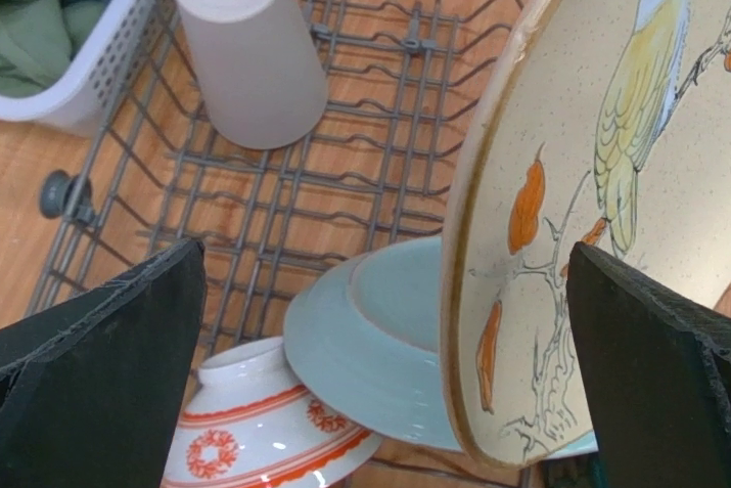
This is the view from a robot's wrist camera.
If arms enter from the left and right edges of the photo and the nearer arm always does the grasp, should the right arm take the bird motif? Yes.
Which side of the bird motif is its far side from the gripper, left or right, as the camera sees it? Right.
